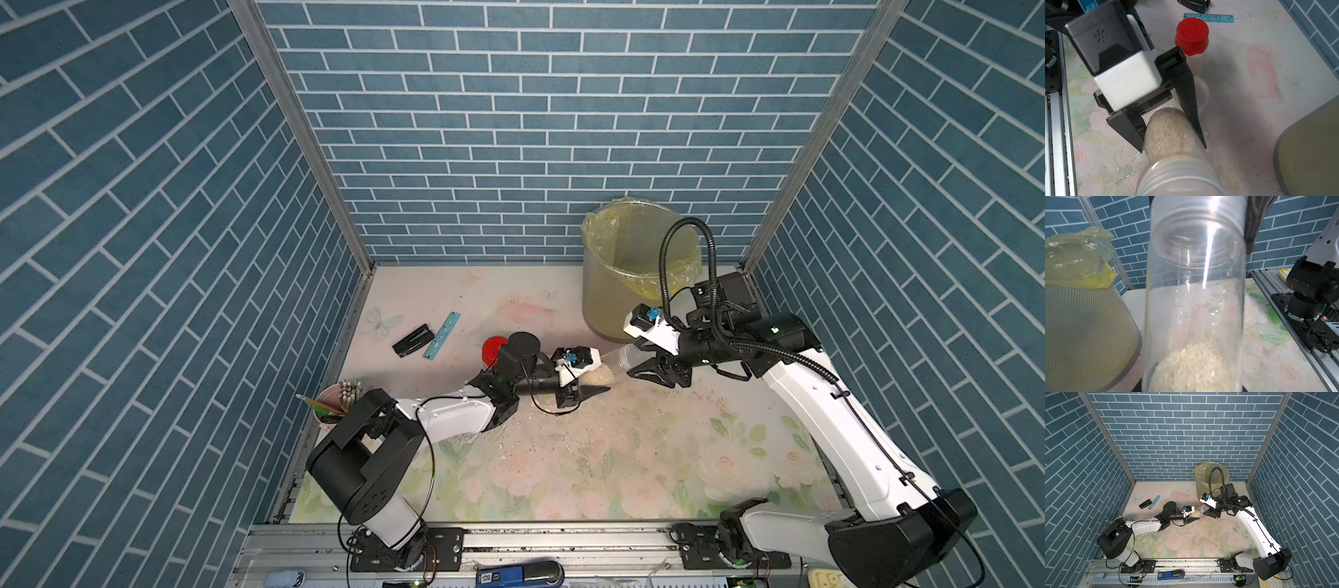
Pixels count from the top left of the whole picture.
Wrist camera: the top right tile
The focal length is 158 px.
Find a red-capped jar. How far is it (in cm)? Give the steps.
Pixel: (1192, 35)
Opposite edges: (1175, 43), (1207, 48)
Apparent size = sqrt((1207 - 1175)^2 + (48 - 43)^2) = 32 px
Actual size: about 6.8 cm
Distance from the camera = focal length * actual size / apparent size = 158 * 6.8 / 32 = 33.6 cm
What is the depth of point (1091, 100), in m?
0.41
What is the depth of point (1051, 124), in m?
0.39
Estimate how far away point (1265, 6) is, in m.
0.55
